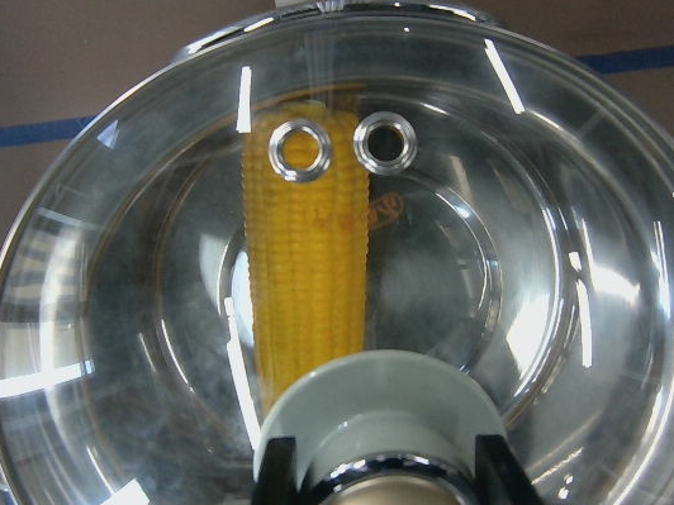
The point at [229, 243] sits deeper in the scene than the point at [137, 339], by 0.035 m.
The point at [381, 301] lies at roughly 0.296 m from the camera.
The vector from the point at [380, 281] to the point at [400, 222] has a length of 0.032 m.
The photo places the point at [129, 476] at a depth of 0.222 m.
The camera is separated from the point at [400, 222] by 0.286 m.
